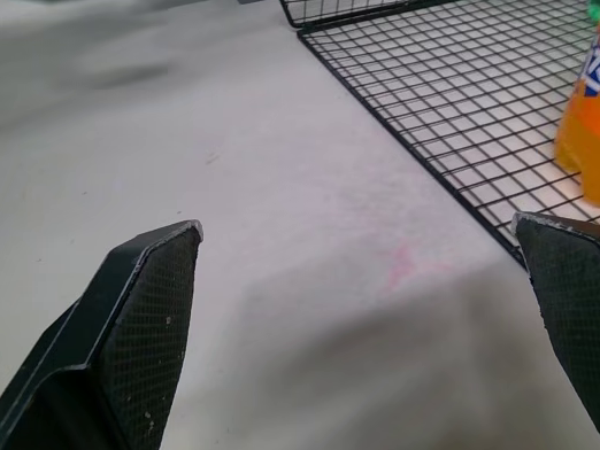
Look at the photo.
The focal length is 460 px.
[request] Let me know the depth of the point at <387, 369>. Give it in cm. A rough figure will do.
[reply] 14 cm
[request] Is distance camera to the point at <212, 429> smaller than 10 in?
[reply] yes
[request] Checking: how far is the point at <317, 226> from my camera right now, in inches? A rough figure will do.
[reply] 7 in
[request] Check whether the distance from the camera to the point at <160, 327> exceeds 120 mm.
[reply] no
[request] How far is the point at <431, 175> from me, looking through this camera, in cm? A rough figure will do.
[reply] 21 cm
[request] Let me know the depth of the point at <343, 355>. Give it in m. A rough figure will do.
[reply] 0.15 m
